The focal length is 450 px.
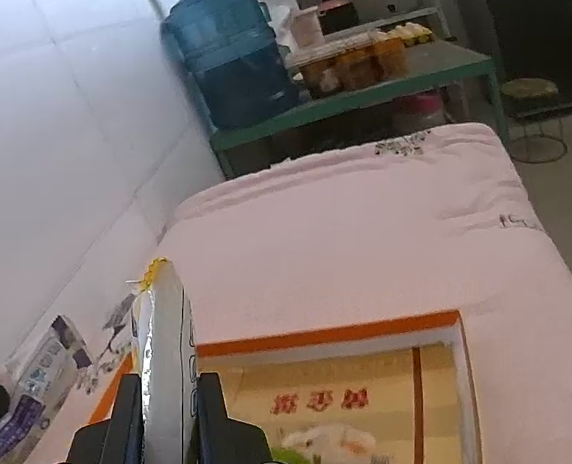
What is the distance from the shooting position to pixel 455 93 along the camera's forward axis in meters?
2.044

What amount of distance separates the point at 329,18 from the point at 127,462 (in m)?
2.182

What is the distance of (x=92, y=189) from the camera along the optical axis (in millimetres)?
623

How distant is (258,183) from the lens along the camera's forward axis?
0.734 meters

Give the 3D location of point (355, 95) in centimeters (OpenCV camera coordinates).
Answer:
(18.8, -34.4, 112.4)

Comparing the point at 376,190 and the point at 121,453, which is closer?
the point at 121,453

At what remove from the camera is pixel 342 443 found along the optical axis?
245 mm

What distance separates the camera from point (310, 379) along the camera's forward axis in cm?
34.9

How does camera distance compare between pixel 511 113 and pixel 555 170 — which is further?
pixel 511 113

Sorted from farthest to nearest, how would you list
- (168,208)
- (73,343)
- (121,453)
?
(168,208) > (73,343) > (121,453)

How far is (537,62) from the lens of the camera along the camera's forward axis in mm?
1816

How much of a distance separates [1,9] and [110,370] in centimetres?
52.2

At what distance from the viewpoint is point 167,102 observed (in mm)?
1008

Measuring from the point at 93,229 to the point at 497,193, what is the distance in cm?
53.7

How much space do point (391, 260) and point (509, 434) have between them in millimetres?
236

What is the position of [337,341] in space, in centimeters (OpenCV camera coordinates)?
(4.2, 8.4, 35.0)

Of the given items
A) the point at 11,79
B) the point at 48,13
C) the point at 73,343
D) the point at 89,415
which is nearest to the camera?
the point at 73,343

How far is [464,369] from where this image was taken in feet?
0.951

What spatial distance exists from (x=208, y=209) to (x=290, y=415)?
46.5 centimetres

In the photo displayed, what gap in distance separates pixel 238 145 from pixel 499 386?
103.7 cm

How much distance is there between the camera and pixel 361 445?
0.252 metres

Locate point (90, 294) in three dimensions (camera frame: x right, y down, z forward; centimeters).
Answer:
(-25.6, 8.2, 55.6)

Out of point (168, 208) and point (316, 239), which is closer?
point (316, 239)
